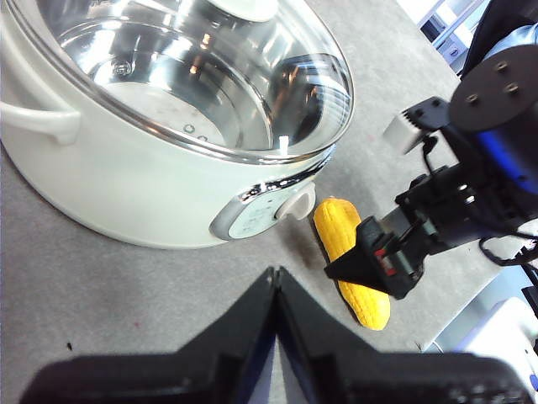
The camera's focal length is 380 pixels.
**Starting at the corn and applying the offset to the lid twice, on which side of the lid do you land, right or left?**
Left

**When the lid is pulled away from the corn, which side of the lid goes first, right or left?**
Left

